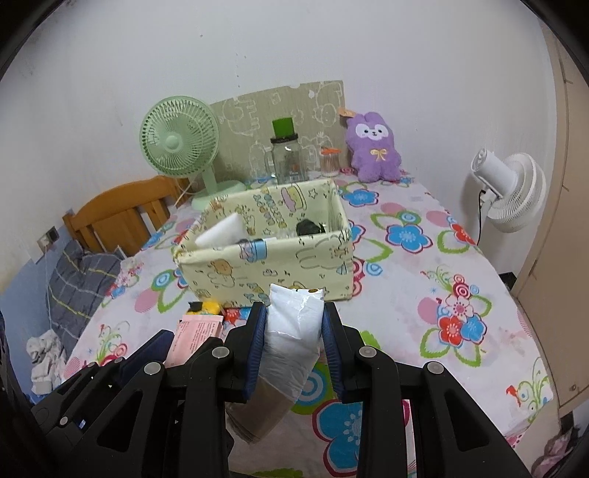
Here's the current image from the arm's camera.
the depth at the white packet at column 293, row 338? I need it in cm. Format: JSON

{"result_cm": 11.0}

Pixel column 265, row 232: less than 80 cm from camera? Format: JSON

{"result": true}

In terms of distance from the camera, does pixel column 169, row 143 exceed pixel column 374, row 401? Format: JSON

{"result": true}

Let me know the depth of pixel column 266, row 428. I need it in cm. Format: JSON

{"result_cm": 9.0}

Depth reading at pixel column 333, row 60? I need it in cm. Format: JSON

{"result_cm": 46.7}

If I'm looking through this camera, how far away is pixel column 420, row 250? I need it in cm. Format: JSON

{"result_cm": 30.8}

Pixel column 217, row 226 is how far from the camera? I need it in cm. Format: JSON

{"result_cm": 27.7}

